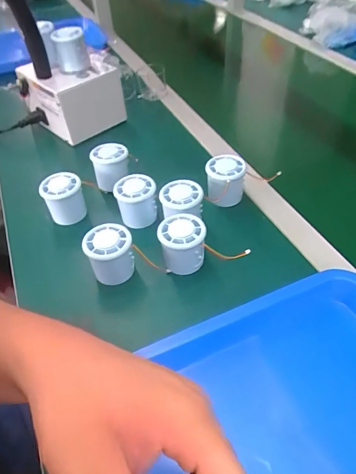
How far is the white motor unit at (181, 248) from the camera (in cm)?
46.3
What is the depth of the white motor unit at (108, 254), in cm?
45.6
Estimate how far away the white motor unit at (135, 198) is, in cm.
52.6
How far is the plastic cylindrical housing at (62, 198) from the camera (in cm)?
54.2
